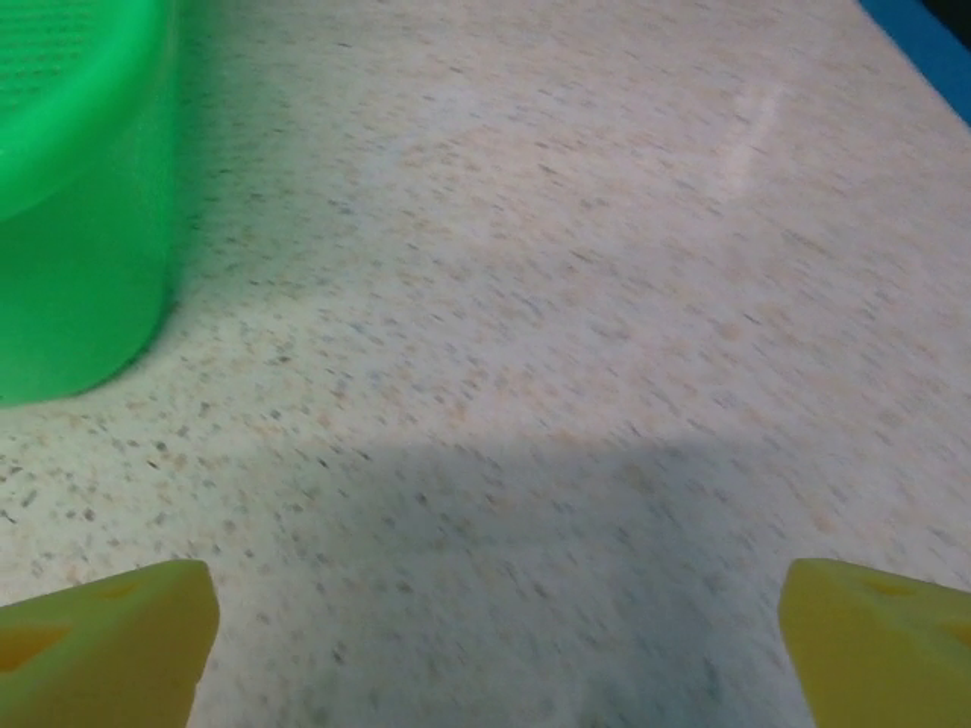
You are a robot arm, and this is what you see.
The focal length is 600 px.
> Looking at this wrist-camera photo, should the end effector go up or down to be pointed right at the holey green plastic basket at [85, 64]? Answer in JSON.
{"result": "up"}
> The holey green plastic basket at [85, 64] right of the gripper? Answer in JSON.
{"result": false}
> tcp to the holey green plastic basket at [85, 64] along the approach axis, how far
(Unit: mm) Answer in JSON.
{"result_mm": 51}
